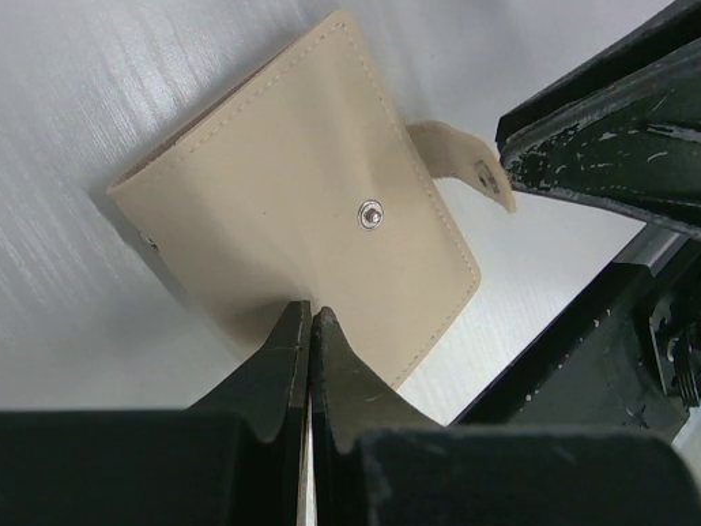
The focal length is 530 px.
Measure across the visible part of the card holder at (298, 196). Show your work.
Actual size ≈ 8.7 cm
Opposite edges: (217, 323), (428, 121)
Apparent size = √((428 - 217)² + (323 - 121)²) = 292 px
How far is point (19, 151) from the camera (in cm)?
11.9
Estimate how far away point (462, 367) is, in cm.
20.9
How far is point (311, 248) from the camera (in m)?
0.148
